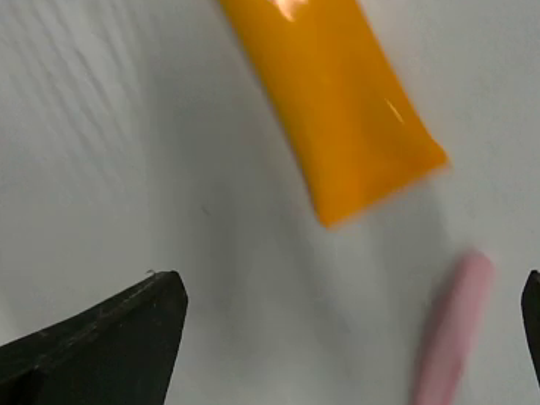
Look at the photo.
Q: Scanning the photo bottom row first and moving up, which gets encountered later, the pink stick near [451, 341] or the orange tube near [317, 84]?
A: the orange tube
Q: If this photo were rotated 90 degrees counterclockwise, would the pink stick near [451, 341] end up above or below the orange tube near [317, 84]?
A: above
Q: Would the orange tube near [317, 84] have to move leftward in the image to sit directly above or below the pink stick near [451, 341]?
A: no
